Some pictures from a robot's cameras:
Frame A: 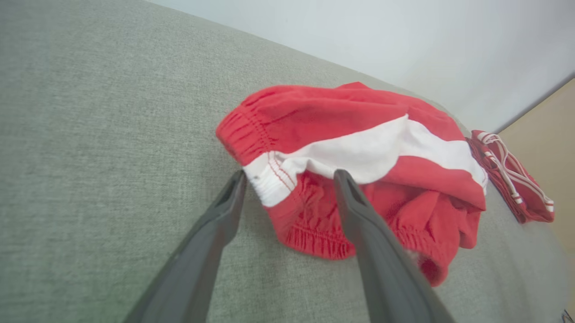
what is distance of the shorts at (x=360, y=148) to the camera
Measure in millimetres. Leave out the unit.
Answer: 120
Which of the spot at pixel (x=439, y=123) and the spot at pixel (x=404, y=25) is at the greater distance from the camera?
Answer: spot at pixel (x=404, y=25)
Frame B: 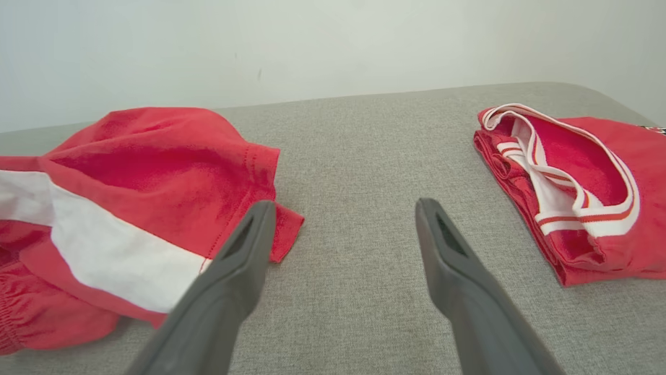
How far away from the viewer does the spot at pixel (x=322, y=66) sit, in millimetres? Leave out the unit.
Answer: 628
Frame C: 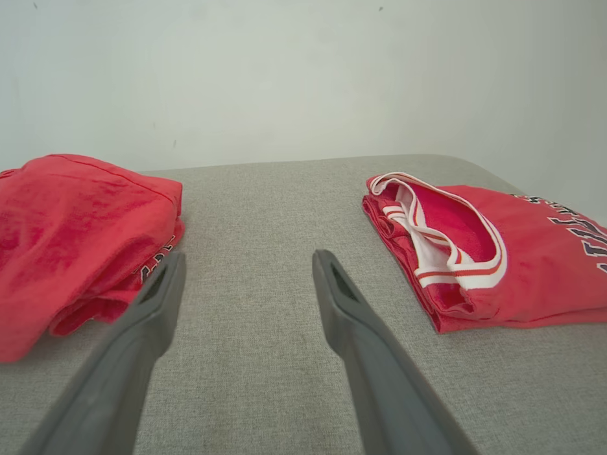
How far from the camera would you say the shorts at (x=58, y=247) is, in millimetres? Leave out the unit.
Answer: 188
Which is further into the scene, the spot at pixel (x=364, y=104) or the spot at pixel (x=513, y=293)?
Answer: spot at pixel (x=364, y=104)
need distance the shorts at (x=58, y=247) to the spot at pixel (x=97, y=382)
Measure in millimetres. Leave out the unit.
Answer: 179
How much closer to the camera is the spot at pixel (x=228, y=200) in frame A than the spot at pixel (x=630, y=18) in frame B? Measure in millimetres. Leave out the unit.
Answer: 483
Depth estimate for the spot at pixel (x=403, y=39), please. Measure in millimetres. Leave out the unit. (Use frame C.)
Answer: 602
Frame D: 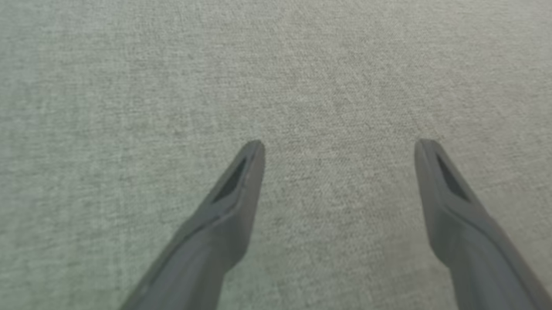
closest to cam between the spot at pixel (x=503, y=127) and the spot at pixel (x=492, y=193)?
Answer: spot at pixel (x=492, y=193)
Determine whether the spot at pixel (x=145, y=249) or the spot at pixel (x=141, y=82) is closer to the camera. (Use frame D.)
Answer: spot at pixel (x=145, y=249)
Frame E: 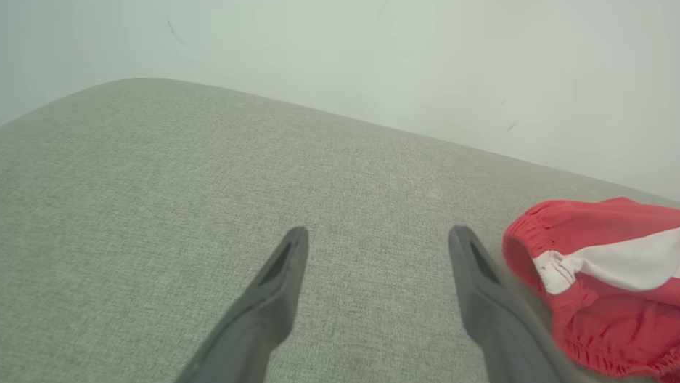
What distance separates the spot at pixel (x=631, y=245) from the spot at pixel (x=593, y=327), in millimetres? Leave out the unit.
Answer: 60
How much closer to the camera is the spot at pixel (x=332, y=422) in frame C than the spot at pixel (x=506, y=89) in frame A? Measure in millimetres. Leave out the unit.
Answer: 678
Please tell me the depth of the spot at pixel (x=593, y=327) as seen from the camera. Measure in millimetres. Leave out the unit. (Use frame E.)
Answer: 201
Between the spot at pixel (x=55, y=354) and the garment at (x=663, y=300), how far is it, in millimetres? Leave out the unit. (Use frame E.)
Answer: 341
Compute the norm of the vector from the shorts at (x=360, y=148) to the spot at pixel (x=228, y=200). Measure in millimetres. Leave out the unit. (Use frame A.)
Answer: 76
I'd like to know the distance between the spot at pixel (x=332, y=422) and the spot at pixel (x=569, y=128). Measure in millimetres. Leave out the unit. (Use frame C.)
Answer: 844
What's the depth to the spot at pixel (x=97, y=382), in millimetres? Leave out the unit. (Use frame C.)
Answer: 56
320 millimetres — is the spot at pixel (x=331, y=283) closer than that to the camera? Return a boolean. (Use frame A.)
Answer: True
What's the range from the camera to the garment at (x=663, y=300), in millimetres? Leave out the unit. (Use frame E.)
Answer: 194
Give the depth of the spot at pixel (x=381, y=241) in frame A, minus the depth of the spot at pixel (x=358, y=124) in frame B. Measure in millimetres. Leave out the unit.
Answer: -313
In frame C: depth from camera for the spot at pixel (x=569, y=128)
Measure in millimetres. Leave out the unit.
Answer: 737
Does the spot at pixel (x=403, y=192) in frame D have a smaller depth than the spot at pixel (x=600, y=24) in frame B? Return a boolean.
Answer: True
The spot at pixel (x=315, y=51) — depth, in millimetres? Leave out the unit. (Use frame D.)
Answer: 165
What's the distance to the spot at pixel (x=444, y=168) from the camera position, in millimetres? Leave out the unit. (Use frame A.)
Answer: 186
